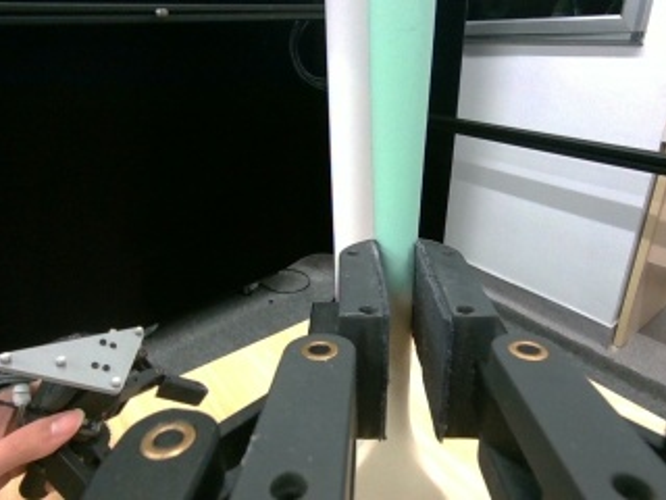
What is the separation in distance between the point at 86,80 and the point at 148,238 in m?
0.493

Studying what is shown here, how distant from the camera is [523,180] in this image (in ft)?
4.910

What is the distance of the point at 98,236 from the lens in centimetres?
139.4

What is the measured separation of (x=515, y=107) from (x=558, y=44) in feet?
0.738

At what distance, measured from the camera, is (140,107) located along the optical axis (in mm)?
1330

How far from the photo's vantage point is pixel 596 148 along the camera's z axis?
39.37 inches

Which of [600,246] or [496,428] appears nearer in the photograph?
[496,428]

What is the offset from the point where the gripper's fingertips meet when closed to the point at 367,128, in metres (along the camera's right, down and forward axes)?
(-0.004, -0.044, 0.029)

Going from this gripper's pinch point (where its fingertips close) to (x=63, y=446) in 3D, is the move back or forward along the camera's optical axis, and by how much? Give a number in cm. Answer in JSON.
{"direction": "forward", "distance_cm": 18.8}

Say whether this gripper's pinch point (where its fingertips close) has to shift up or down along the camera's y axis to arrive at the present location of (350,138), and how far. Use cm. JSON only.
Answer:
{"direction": "up", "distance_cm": 4.2}

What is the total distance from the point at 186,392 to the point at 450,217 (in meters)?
1.554

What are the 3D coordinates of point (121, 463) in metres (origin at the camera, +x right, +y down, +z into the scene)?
(-0.024, 0.024, 0.052)

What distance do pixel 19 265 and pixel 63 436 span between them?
4.018 ft

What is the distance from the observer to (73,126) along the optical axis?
4.095 feet

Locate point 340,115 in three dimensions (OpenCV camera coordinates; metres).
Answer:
(0.002, -0.042, 0.141)

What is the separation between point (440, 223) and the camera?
5.236 ft

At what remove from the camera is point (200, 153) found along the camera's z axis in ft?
4.886

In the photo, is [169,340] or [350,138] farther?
[169,340]

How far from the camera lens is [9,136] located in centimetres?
117.5

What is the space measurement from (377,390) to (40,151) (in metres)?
1.413

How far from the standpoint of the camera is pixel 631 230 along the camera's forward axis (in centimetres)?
126.6

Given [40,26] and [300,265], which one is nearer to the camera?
[40,26]

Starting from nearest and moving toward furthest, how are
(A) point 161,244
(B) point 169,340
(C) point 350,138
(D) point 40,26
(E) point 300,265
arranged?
(C) point 350,138 → (D) point 40,26 → (A) point 161,244 → (B) point 169,340 → (E) point 300,265

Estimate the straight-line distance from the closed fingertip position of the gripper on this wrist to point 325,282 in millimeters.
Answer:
1851

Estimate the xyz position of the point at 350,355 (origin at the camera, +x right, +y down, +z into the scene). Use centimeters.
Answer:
(0.3, 1.6, 6.7)

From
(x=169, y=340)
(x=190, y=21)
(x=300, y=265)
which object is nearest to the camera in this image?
(x=190, y=21)
